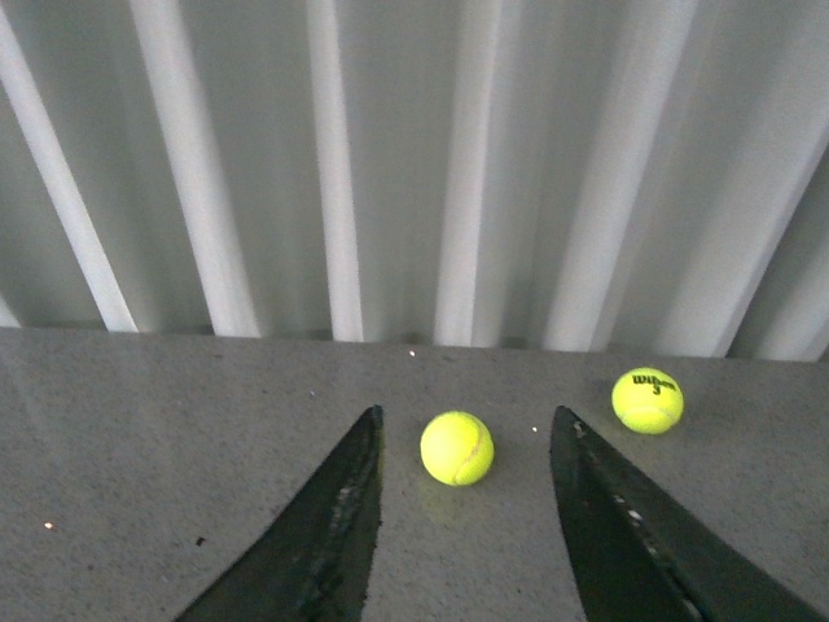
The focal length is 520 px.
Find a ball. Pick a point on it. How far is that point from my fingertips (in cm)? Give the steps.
Where the fingertips would meet: pixel (459, 427), depth ≈ 10.2 cm
Ball: pixel (456, 443), depth ≈ 45.7 cm
Forward = object depth - fingertip depth = 45.7 - 10.2 = 35.5 cm
Right of the fingertips ≈ 2.9 cm
Down from the fingertips ≈ 8.9 cm
Straight-line distance = √(forward² + right² + down²) = √(35.5² + 2.9² + 8.9²) = 36.7 cm
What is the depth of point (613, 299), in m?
0.625
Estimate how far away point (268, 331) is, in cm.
67.1
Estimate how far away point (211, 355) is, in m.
0.640
